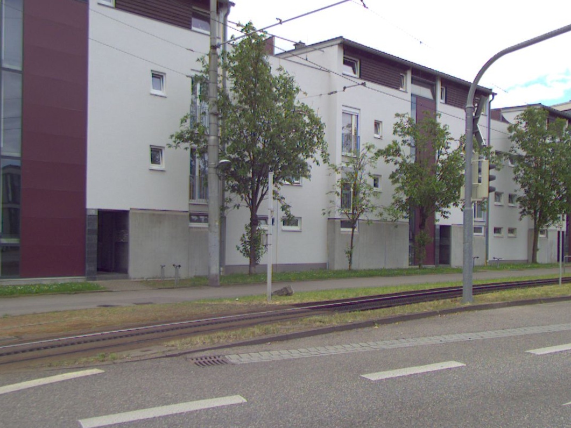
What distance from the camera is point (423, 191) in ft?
85.9

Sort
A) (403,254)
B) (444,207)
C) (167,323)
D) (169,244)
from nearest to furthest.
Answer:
(167,323) < (169,244) < (444,207) < (403,254)

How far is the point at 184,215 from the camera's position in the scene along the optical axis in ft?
68.0

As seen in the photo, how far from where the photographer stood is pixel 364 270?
2338 cm

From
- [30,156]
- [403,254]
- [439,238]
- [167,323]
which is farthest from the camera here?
[439,238]

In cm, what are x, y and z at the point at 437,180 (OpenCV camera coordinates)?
(753, -157, 2646)

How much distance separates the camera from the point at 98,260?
2173 centimetres

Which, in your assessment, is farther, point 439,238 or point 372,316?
point 439,238

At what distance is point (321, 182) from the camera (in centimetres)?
2624

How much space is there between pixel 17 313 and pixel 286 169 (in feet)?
38.7

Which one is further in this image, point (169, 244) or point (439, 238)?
point (439, 238)

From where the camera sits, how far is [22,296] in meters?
14.2

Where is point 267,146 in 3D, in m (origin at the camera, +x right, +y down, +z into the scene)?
(-0.68, -2.43, 19.92)

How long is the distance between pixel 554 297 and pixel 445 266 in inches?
541

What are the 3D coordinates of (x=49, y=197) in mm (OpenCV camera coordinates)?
(-7918, -521, 17677)

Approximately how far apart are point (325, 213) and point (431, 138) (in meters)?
6.68

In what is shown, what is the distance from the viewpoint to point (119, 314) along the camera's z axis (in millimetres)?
10363

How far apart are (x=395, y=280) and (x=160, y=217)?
30.2ft

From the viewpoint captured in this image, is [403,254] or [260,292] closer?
[260,292]

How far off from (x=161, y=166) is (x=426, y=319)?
1338cm

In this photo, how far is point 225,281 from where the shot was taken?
732 inches

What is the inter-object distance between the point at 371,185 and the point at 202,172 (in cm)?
1085

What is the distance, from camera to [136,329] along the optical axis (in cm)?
855
